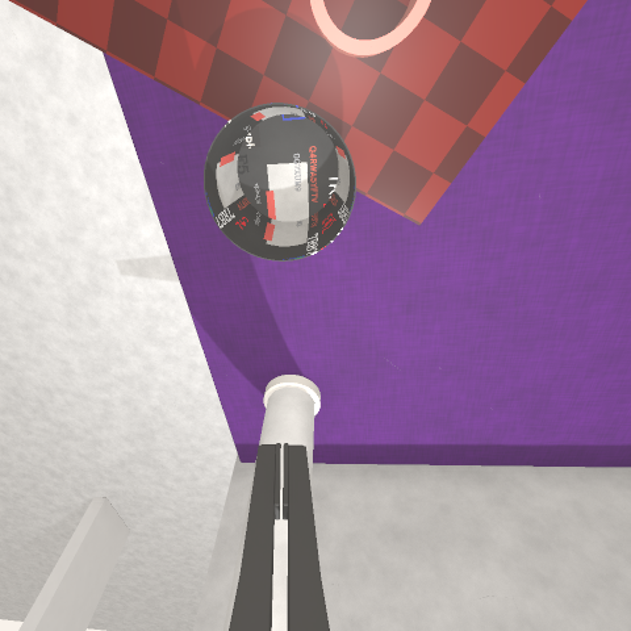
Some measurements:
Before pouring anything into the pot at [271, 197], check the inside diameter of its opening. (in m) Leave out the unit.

0.14

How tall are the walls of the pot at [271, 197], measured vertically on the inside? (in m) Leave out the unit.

0.08

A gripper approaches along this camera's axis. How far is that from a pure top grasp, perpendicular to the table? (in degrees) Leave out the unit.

33

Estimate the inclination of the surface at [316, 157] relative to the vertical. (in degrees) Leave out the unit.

90

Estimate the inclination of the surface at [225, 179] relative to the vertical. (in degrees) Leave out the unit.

11

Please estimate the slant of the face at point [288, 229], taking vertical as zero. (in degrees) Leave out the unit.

12

